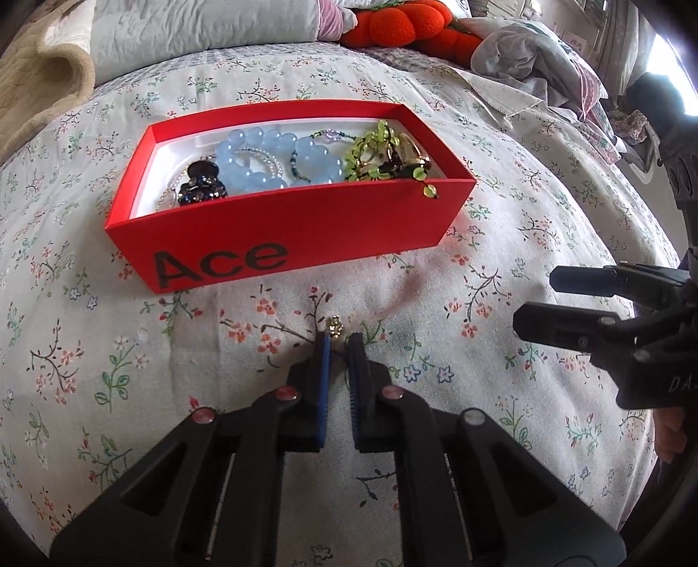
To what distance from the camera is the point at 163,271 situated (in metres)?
0.11

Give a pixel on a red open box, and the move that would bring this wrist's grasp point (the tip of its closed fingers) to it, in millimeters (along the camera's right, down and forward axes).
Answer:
(305, 227), offset (-14, -56, -13)

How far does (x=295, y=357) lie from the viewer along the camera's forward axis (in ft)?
0.38

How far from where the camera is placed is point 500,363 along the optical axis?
0.12 meters

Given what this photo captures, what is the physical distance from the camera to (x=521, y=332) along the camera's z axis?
0.10m

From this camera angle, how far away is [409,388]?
114mm

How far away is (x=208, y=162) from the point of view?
10.4 cm

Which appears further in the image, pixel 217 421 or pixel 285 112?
pixel 285 112

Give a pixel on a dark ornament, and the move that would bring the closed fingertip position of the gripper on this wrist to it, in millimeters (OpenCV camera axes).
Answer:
(202, 183), offset (-61, -76, -24)

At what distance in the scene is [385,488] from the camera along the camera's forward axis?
0.09 metres

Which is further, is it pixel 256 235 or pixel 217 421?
pixel 256 235

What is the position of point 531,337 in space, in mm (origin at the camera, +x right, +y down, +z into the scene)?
(89, 29, 97)

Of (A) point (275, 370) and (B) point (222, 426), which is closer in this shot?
(B) point (222, 426)

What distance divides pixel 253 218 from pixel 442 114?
1.195 feet

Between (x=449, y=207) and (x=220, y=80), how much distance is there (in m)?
0.33

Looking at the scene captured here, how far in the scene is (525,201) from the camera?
0.697ft

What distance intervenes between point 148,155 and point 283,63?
0.29 m

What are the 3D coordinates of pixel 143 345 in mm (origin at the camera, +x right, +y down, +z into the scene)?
(-102, 37, 111)

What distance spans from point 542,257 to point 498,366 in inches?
4.33
